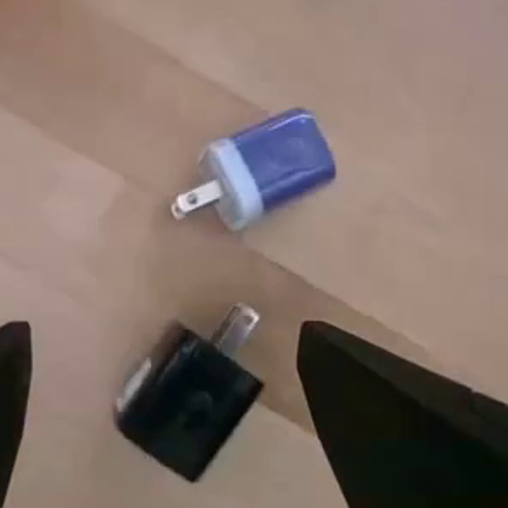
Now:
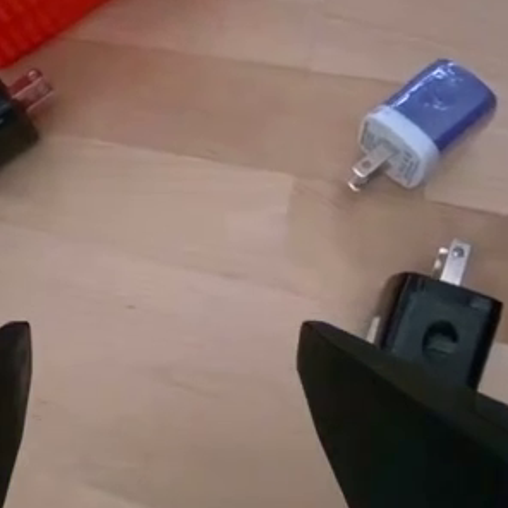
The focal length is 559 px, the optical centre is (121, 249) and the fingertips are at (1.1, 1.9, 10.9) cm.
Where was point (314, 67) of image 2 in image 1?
[183, 58]
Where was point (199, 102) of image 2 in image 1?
[43, 50]
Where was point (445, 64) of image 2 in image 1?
[300, 114]
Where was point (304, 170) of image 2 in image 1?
[133, 174]
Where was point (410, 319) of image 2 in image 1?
[175, 380]
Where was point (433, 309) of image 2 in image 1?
[198, 376]
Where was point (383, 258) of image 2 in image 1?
[182, 293]
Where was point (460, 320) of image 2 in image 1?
[219, 394]
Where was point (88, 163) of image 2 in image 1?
out of view
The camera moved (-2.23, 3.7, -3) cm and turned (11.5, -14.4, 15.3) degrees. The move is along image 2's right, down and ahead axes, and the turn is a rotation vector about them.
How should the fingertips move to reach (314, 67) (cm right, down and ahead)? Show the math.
In image 1: (183, 58)
Lens distortion: small
Without the rotation = (183, 58) rotated by (-11.5, 14.4, -15.3) degrees = (285, 142)
Disparity in y = 142 − 67 = 75 px
Pixels from centre = 142 − 249 = -107 px
Depth = (focal length × move down − pixels from centre × move ahead) ÷ disparity = (559 × 3.7 − (-107) × (-3)) ÷ 75 = (2068.3 − 321) ÷ 75 = 1747.3 ÷ 75 = 23.3 cm
Right of the camera = (x − centre x) × depth ÷ focal length = (314 − 121) × 23.3 ÷ 559 = 8.0 cm
Down from the camera = (y − centre y) × depth ÷ focal length = (67 − 249) × 23.3 ÷ 559 = -7.6 cm
From the fingertips = (right, down, depth) − fingertips = (8.0, -7.6, 23.3) − (1.1, 1.9, 10.9) = (6.9, -9.5, 12.4) cm
Would the fingertips close on that exact spot? no
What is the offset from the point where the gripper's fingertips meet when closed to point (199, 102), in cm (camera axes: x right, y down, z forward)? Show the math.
In image 1: (43, 50)
Lens distortion: small
Without the rotation = (43, 50) rotated by (-11.5, 14.4, -15.3) degrees = (151, 178)
Disparity in y = 178 − 102 = 76 px
Pixels from centre = 178 − 249 = -71 px
Depth = (focal length × move down − pixels from centre × move ahead) ÷ disparity = (559 × 3.7 − (-71) × (-3)) ÷ 76 = (2068.3 − 213) ÷ 76 = 1855.3 ÷ 76 = 24.4 cm
Right of the camera = (x − centre x) × depth ÷ focal length = (199 − 121) × 24.4 ÷ 559 = 3.4 cm
Down from the camera = (y − centre y) × depth ÷ focal length = (102 − 249) × 24.4 ÷ 559 = -6.4 cm
From the fingertips = (right, down, depth) − fingertips = (3.4, -6.4, 24.4) − (1.1, 1.9, 10.9) = (2.3, -8.3, 13.5) cm
Would the fingertips close on that exact spot? no
